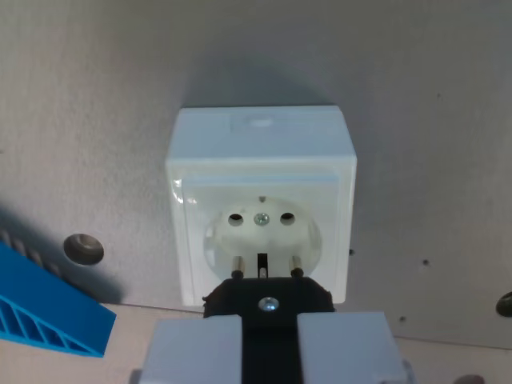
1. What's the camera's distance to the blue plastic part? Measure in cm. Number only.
20.4
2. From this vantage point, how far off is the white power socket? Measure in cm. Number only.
15.2
